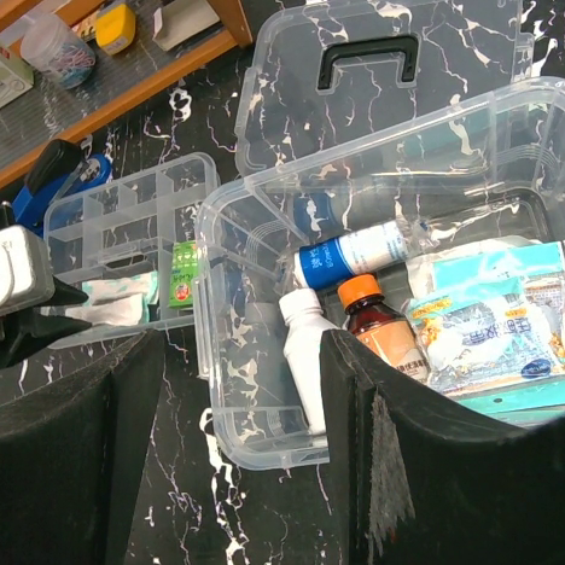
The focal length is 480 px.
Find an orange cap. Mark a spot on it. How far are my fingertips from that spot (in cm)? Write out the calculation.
Where the fingertips would meet: pixel (240, 338), depth: about 14.9 cm
Orange cap: pixel (360, 286), depth: about 33.2 cm
Ahead = object depth - fingertip depth = 33.2 - 14.9 = 18.3 cm
Right of the fingertips: about 7.4 cm
Down from the fingertips: about -1.5 cm
Total distance = sqrt(ahead^2 + right^2 + down^2) = sqrt(18.3^2 + 7.4^2 + (-1.5)^2) = 19.8 cm
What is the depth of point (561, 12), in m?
0.346
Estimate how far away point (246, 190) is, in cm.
28.8
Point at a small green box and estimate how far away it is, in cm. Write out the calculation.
Location: (184, 252)
Opposite edges: (181, 306), (186, 241)
Span in pixels = sqrt((186 - 181)^2 + (306 - 241)^2) = 65 px
Physical span: about 5.7 cm
Depth = focal length * physical span / span in pixels = 480 * 5.7 / 65 = 42.1 cm
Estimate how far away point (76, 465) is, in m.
0.076
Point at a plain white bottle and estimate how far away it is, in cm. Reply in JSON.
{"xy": [302, 310], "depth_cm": 34.5}
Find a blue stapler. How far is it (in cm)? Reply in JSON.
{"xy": [63, 172], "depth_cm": 47.3}
